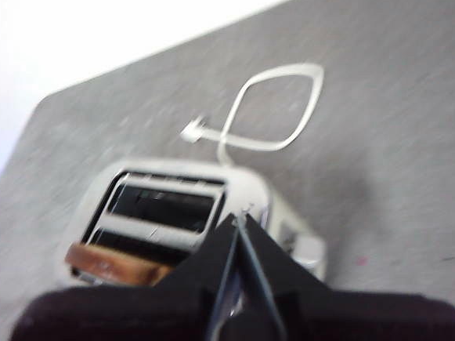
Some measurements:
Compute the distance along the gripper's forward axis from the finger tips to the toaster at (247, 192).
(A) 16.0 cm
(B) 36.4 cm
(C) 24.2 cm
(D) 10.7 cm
A
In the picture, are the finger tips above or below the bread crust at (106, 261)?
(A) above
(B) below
A
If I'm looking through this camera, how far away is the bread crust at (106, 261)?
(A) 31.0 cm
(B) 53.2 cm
A
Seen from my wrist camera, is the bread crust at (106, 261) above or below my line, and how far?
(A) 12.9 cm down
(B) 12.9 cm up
A
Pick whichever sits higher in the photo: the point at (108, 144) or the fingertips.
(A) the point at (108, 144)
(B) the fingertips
A
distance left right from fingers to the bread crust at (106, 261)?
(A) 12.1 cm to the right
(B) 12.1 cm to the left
B
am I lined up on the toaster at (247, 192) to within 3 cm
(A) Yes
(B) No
B
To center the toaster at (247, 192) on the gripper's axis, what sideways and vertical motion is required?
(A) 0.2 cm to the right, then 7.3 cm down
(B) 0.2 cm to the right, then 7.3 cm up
A
